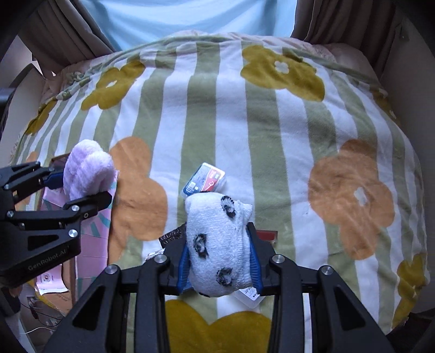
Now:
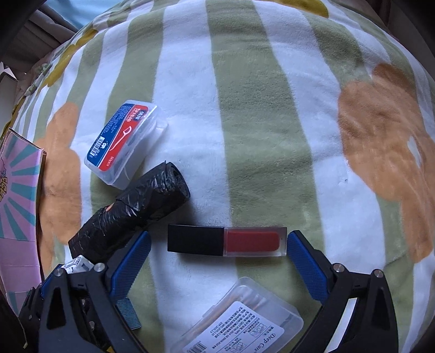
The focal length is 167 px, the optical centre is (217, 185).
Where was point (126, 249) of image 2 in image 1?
on the gripper
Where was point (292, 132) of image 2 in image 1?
[283, 191]
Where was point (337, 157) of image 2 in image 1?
[304, 202]
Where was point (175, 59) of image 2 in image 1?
[226, 136]
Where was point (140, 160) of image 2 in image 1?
hidden
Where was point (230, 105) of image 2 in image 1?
[256, 175]
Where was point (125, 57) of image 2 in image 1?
[187, 118]
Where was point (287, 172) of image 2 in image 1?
[279, 209]
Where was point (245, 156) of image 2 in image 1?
[262, 201]
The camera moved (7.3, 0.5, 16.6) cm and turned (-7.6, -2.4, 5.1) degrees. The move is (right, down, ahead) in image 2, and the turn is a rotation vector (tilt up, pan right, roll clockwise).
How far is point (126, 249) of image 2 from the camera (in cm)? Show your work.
In image 1: it moves with the camera, so can't triangulate
Depth by eye ≈ 8.3 cm
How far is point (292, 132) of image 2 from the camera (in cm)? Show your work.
In image 1: (283, 191)
Lens distortion: too large to triangulate
Depth by eye ≈ 12.7 cm
